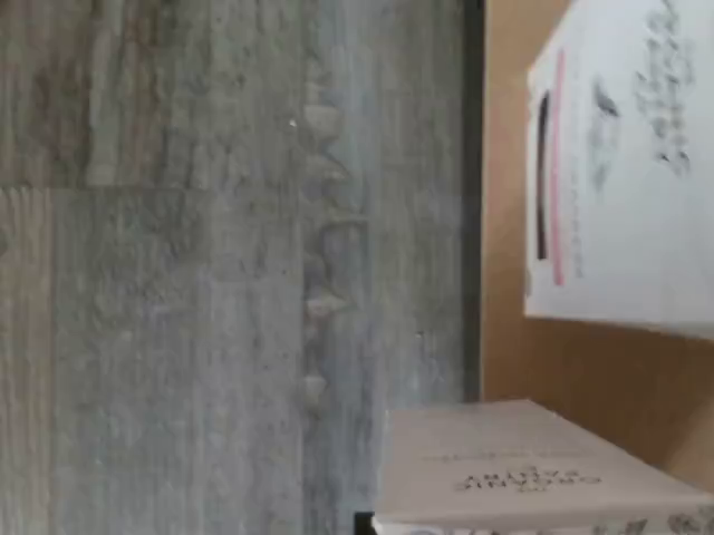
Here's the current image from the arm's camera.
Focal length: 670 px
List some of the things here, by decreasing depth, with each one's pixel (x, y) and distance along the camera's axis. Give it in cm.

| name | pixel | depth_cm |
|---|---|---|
| brown cardboard box | [649, 395] | 31.9 |
| white box | [620, 157] | 19.8 |

